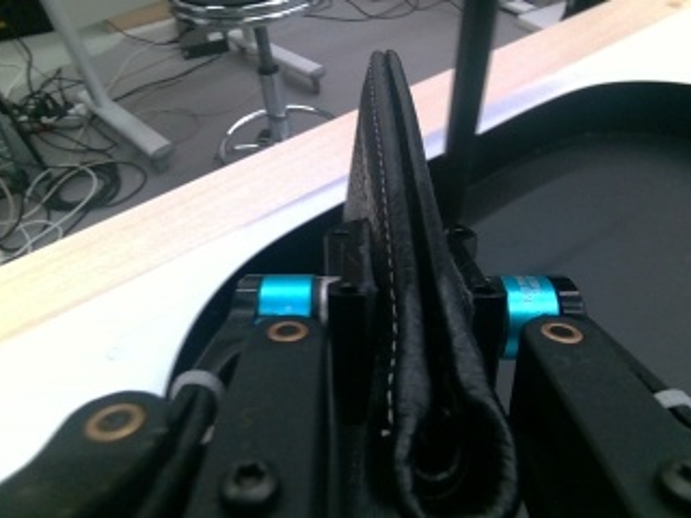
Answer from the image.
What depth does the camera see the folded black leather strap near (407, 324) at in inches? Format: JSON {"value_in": 3.3}
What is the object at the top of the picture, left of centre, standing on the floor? A stool with a chrome base
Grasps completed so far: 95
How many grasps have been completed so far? 95 grasps have been completed so far.
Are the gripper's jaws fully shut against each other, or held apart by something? The gripper is closed on an object, which keeps its jaws slightly apart.
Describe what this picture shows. A black robot gripper with turquoise parts holds a folded black leather item with pale stitching over a table with a black tray, with a stool and tangled cables on the floor behind.
